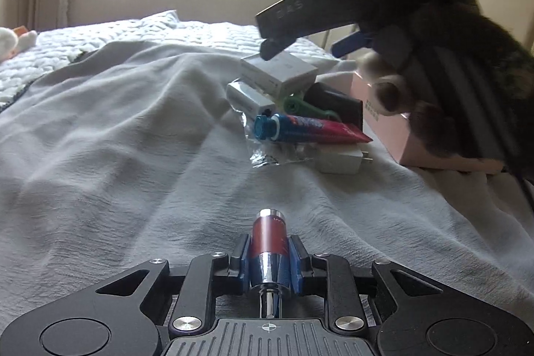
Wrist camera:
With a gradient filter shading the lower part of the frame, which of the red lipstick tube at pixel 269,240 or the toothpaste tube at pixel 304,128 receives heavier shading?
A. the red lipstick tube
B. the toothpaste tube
A.

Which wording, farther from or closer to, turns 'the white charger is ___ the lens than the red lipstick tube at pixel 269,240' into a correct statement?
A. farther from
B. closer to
A.

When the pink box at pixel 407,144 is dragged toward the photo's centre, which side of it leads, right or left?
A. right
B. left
B.

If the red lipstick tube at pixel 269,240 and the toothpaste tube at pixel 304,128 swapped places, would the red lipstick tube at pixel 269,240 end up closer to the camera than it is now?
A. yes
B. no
B.

